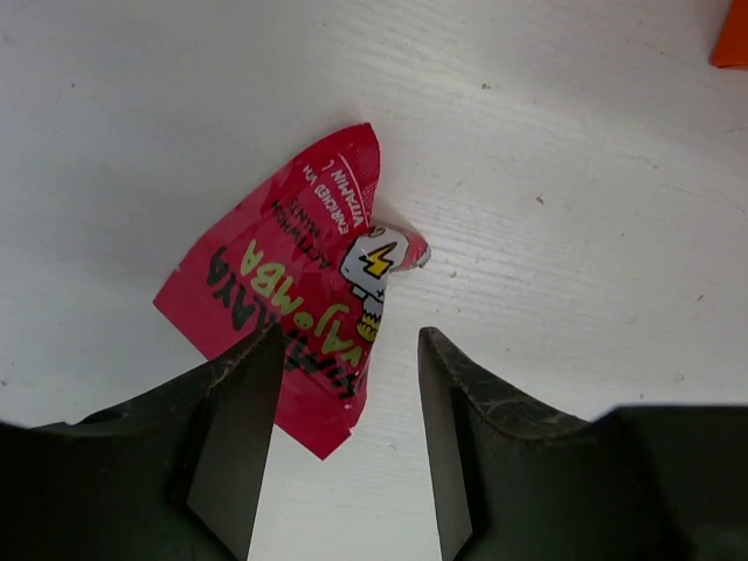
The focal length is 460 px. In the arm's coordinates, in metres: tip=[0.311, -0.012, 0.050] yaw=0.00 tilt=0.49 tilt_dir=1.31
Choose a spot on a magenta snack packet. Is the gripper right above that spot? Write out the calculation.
Magenta snack packet: at (286, 286)
Where the gripper would land: (348, 333)
Error right in the image ≈ -0.019 m
Error up in the image ≈ 0.014 m
Image right, in the arm's axes = (cos(yaw), sin(yaw)) = (cos(0.00), sin(0.00)) = (1.000, 0.000)
Image up, in the arm's axes = (-sin(yaw), cos(yaw)) = (0.000, 1.000)
Move = error right × image right + error up × image up = -0.019 × (1.000, 0.000) + 0.014 × (0.000, 1.000) = (-0.019, 0.014) m
Target = tip + move = (0.311, -0.012) + (-0.019, 0.014) = (0.292, 0.002) m
Length of the move = √((-0.019)² + 0.014²) = 0.024 m
Lined up (within 0.02 m)? 0.024 ≥ 0.02, so no
